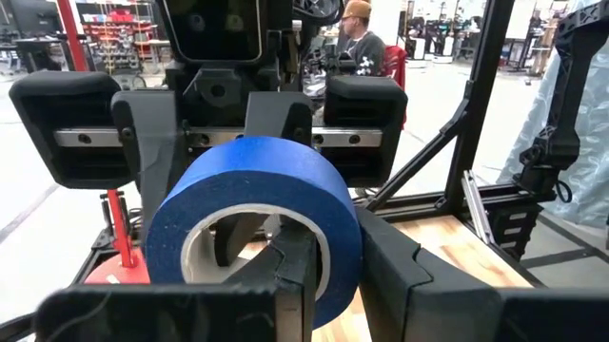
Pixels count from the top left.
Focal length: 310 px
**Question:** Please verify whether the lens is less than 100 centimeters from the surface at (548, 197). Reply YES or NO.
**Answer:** YES

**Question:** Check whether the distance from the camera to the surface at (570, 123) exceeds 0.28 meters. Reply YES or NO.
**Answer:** YES

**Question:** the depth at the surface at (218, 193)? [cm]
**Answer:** 7.3 centimeters

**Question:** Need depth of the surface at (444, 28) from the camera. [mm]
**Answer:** 4580 millimeters

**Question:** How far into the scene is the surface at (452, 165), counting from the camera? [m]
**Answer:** 0.663 meters

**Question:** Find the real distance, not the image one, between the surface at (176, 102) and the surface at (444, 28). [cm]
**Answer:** 537.1 centimeters

